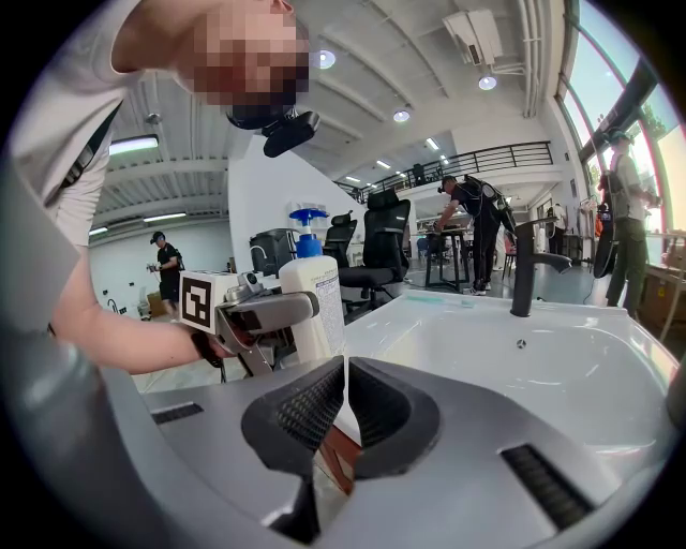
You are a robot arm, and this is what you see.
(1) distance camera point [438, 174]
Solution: Looks like 4.791 m.
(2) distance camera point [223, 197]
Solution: Looks like 3.480 m.
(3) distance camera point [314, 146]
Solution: Looks like 5.681 m.
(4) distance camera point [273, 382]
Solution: Looks like 0.072 m.
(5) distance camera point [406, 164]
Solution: Looks like 5.982 m.
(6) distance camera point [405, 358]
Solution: Looks like 0.258 m.
